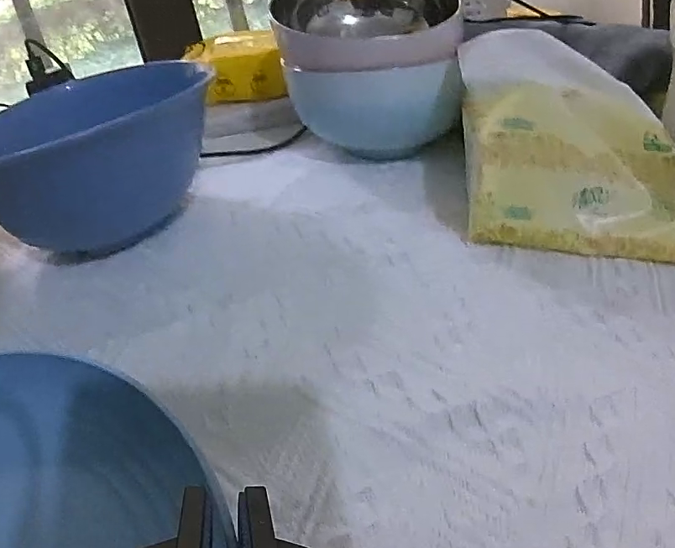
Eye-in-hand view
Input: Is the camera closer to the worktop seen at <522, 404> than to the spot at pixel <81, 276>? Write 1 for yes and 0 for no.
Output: 1
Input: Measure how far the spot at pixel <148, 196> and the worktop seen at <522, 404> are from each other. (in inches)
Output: Somewhere around 7.9 inches.
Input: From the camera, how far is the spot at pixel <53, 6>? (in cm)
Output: Estimated at 153.5 centimetres.
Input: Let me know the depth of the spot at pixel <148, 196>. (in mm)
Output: About 251 millimetres from the camera.
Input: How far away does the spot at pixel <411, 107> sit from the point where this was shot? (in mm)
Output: Roughly 283 millimetres from the viewpoint.
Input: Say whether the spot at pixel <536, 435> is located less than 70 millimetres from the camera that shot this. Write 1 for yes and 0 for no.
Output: 0
